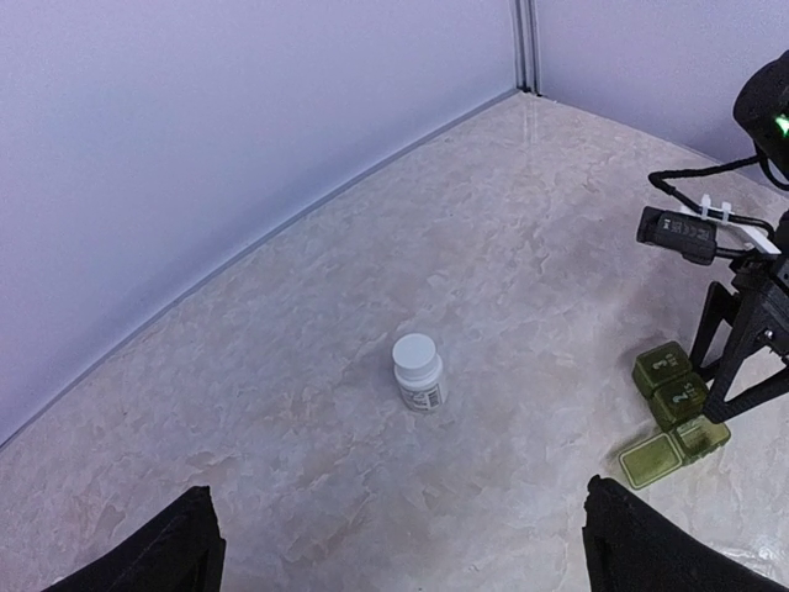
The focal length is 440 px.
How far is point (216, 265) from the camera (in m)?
0.511
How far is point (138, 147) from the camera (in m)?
0.378
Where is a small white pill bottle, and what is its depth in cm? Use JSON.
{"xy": [417, 360], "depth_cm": 27.8}
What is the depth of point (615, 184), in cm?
44.8
